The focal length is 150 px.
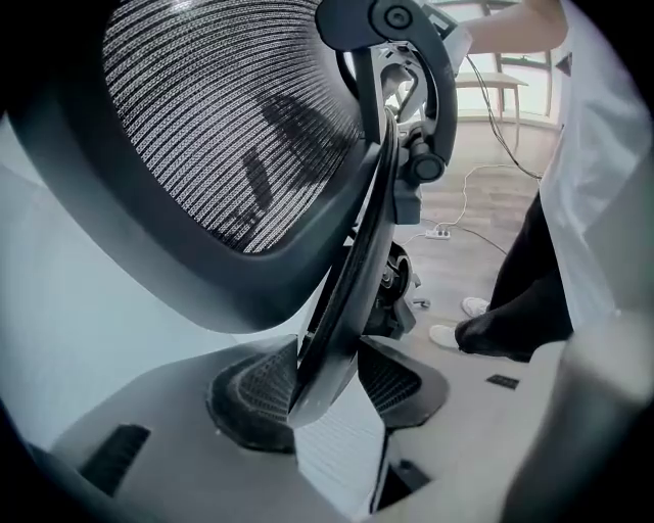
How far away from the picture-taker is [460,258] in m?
0.888

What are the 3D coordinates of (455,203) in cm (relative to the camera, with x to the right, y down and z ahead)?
(109.1, -48.8, 105.4)

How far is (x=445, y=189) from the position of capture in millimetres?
1159

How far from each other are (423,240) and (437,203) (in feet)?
1.351

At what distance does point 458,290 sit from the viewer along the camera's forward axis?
823mm

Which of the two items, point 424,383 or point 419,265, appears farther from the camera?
point 419,265

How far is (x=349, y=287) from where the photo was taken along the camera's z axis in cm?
9.7

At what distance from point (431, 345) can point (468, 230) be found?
0.882 m

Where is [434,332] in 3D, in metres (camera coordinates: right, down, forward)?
(0.668, 0.450, 0.798)

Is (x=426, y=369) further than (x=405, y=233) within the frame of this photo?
No

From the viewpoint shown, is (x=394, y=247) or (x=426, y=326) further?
(x=426, y=326)

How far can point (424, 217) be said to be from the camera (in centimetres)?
116.6

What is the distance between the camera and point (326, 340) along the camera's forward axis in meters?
0.088

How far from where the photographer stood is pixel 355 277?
9.9cm

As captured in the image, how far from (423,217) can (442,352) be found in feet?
3.419

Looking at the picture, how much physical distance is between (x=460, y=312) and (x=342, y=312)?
110.2cm

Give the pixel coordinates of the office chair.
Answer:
[220, 133]

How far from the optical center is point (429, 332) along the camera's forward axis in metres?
0.817
